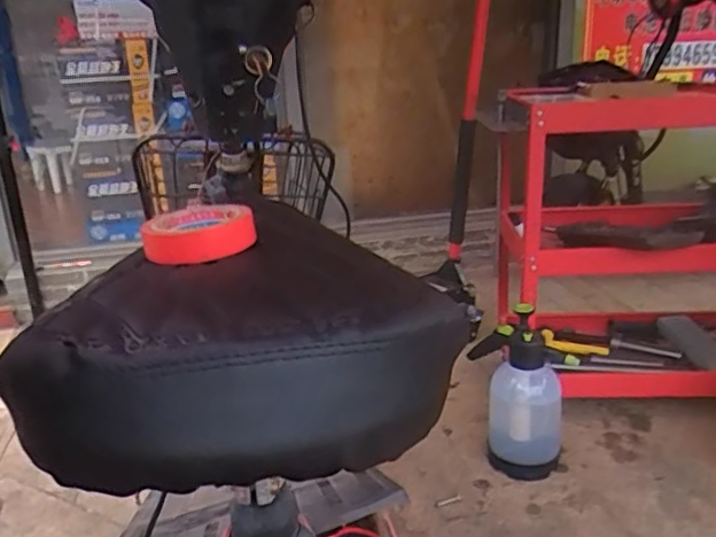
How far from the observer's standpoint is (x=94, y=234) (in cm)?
203.8

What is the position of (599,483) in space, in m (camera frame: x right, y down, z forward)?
(0.482, 0.429, 1.291)

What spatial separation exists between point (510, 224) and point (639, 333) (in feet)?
1.563

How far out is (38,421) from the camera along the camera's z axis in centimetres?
25.0

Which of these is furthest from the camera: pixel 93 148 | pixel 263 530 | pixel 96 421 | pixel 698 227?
pixel 93 148

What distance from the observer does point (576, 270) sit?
139.3cm

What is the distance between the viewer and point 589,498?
1234mm

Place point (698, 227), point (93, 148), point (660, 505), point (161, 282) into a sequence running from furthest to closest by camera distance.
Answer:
point (93, 148) > point (698, 227) > point (660, 505) > point (161, 282)

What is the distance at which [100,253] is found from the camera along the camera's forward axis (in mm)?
2017

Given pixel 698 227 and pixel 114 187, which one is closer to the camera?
pixel 698 227

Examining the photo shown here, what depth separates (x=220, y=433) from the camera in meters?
0.235

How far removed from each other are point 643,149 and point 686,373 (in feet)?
4.689

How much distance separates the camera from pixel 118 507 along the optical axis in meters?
1.191

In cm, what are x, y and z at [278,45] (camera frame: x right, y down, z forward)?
(-8.5, -23.9, 69.4)

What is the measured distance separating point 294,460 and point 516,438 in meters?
1.137

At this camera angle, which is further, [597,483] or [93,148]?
[93,148]

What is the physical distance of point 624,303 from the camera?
223.9cm

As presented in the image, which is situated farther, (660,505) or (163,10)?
(660,505)

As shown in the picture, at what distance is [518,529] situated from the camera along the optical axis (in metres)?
1.155

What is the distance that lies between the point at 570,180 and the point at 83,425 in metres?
2.453

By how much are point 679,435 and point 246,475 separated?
4.630ft

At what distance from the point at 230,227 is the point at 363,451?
13.8cm

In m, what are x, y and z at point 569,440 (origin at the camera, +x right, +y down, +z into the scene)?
(0.458, 0.372, 1.401)
